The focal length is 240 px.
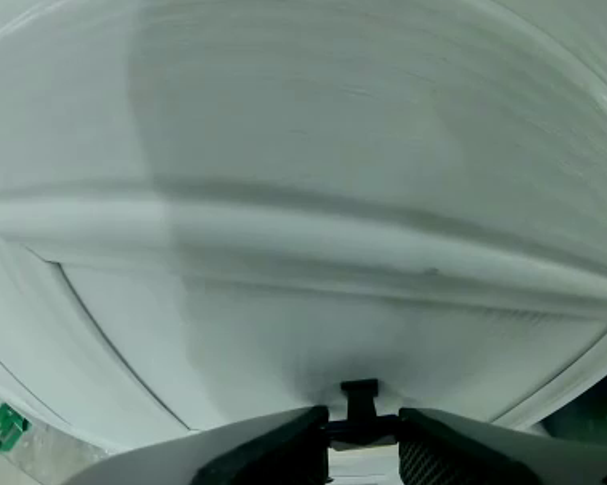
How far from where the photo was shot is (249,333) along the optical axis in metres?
0.096

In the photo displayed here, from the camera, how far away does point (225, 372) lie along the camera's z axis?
10.8 centimetres

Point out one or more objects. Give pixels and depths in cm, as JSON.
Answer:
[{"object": "small black handle", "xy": [359, 405], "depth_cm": 9.2}]

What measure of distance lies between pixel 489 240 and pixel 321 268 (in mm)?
54

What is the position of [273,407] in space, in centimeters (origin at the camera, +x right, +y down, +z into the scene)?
(-2.1, 9.0, 11.7)

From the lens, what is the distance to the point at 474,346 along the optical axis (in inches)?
3.34

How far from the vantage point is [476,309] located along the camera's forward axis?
0.257 feet

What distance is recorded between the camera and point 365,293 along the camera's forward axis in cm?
7.7

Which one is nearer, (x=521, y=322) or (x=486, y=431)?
(x=486, y=431)

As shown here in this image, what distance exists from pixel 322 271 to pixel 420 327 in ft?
0.161

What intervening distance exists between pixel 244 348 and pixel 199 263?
1.83 inches

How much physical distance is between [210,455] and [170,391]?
88mm

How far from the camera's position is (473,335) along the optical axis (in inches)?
3.26

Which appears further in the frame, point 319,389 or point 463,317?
point 319,389

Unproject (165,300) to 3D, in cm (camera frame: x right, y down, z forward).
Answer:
(-5.4, 2.0, 9.0)

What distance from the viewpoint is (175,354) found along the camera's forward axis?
0.108m

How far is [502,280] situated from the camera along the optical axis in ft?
0.223
